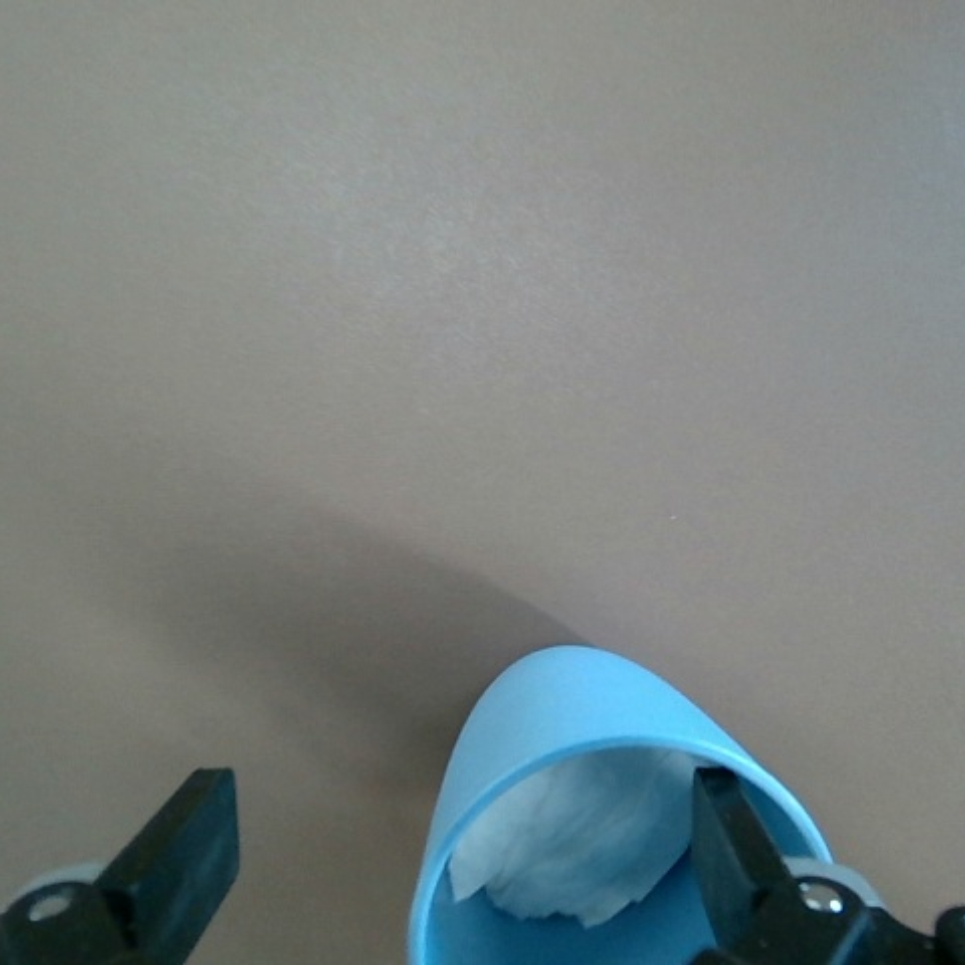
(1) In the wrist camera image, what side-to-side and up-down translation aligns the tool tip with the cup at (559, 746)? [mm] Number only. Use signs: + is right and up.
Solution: [19, 15]
